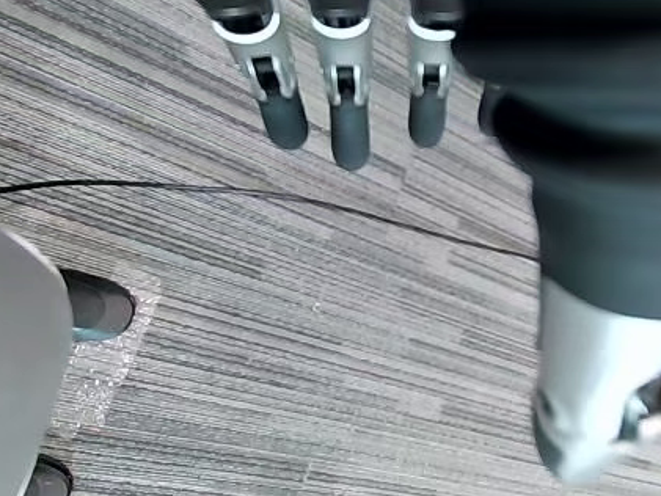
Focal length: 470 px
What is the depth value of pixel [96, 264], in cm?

55.5 centimeters

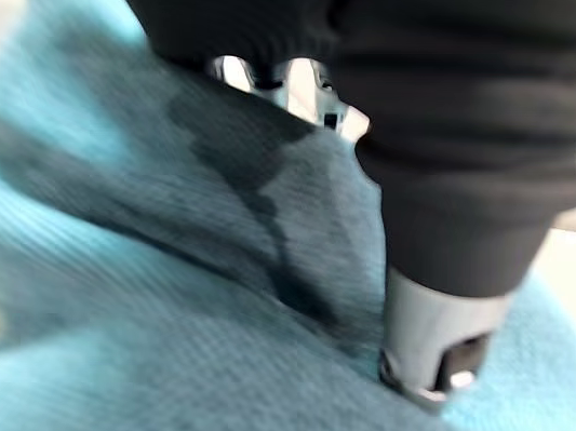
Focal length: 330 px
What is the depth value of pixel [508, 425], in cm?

11.2 centimeters

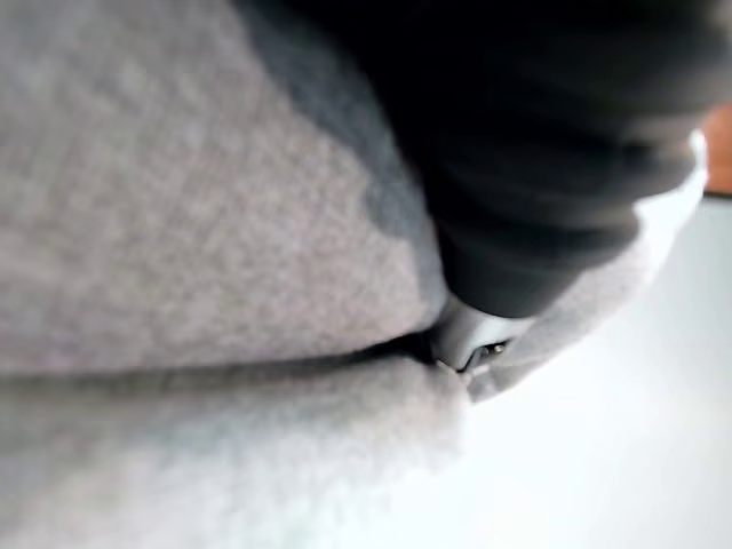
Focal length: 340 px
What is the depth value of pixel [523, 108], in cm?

5.0 centimeters

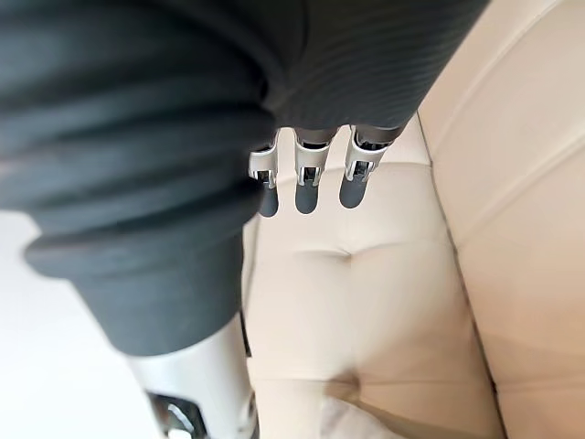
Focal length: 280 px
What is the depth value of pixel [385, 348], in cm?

41.4 centimeters

